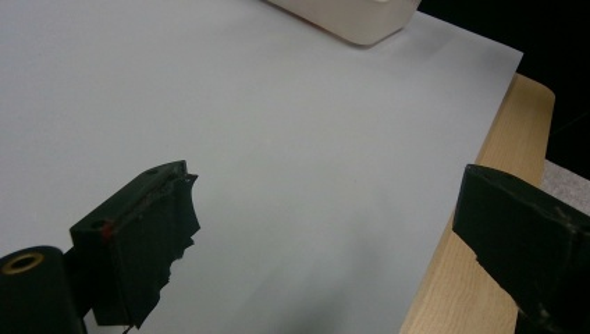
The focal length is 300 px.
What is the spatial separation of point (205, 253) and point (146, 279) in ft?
0.245

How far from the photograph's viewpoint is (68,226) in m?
0.139

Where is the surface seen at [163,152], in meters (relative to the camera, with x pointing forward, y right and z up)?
(0.179, -0.078, 0.009)

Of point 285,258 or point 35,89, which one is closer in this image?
point 285,258

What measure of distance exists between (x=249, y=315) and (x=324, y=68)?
0.726ft

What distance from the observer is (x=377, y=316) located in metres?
0.138

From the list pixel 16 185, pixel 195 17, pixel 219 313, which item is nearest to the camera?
pixel 219 313

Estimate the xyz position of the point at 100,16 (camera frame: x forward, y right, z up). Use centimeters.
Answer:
(27.2, -17.6, 13.7)

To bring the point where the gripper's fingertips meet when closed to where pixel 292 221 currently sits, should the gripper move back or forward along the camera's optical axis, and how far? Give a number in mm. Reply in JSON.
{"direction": "forward", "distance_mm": 49}

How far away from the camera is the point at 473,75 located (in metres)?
0.331

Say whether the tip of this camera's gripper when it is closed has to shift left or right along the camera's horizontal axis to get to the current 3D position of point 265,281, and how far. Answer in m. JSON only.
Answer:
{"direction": "left", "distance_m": 0.023}

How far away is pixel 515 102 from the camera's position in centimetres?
34.8

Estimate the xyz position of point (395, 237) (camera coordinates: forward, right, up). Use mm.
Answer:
(168, 56, -39)

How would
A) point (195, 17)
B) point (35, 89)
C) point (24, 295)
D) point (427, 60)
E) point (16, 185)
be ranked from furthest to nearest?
1. point (427, 60)
2. point (195, 17)
3. point (35, 89)
4. point (16, 185)
5. point (24, 295)

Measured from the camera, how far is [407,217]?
0.179 meters

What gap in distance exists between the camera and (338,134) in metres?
0.220

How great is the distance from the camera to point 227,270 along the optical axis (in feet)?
0.456

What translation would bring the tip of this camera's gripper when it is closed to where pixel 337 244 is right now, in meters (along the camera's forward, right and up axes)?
(0.045, 0.013, -0.033)

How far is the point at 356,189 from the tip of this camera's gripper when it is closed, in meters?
0.079

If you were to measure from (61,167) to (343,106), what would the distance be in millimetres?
190

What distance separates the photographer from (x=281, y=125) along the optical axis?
214 millimetres

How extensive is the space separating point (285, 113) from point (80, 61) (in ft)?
0.517

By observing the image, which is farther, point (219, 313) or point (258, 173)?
point (258, 173)

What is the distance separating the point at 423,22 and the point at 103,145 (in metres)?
0.420

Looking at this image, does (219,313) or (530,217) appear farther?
(219,313)

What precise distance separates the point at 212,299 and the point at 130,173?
8.5 centimetres

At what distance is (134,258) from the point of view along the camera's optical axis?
0.215 feet
